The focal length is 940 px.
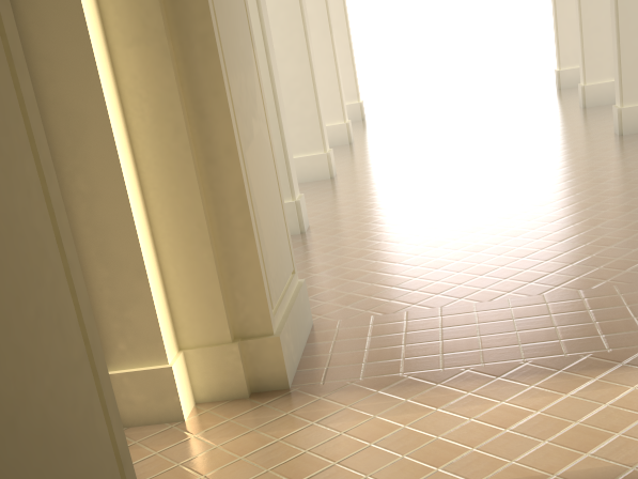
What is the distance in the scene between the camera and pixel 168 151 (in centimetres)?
656

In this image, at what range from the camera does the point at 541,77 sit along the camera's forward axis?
2575 cm

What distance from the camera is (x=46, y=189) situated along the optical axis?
136 inches

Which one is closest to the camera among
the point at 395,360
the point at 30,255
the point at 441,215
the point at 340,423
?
the point at 30,255

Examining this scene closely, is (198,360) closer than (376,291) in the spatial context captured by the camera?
Yes

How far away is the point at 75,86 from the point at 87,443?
11.1ft

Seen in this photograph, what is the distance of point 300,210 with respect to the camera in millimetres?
12039

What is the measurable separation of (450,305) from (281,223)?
66.0 inches

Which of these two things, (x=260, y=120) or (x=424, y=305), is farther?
(x=424, y=305)

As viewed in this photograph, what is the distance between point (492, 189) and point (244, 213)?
6664mm

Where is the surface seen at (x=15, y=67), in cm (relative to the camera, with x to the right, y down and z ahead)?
(-105, -58, 335)

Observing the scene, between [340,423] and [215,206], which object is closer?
[340,423]

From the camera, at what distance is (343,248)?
1093cm

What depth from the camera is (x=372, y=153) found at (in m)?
17.7

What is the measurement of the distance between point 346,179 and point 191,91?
9003 millimetres

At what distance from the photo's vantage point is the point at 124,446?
375 cm

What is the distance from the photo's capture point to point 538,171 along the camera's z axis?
13388 millimetres

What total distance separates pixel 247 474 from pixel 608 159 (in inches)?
365

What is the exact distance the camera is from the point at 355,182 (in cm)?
1503

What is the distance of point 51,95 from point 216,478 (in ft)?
8.83

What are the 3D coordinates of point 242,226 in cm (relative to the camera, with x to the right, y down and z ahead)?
(-55, -9, 674)

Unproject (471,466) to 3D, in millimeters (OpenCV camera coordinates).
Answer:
(885, 1310, 5289)

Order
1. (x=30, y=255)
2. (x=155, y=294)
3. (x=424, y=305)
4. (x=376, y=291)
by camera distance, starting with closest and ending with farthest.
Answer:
(x=30, y=255) → (x=155, y=294) → (x=424, y=305) → (x=376, y=291)
